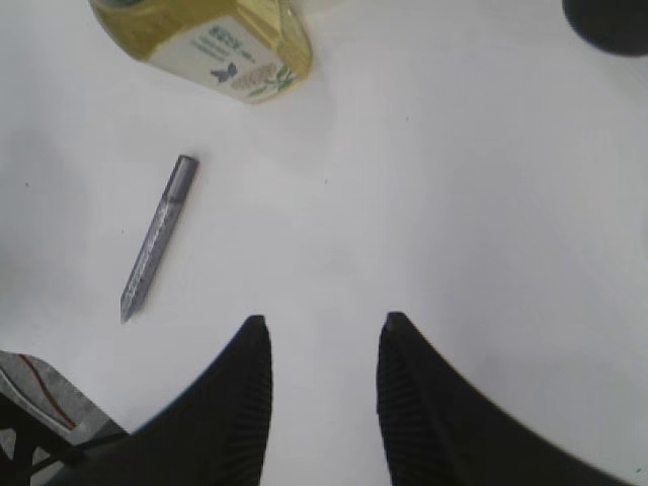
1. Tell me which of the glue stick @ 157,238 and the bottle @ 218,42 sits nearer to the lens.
the bottle
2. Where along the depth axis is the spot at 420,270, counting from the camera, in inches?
12.1 in
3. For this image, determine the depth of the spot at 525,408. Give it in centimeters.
29.5 cm
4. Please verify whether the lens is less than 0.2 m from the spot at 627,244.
no
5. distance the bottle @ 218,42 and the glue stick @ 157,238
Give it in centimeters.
16.7 cm
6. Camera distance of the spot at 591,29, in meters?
0.270 m
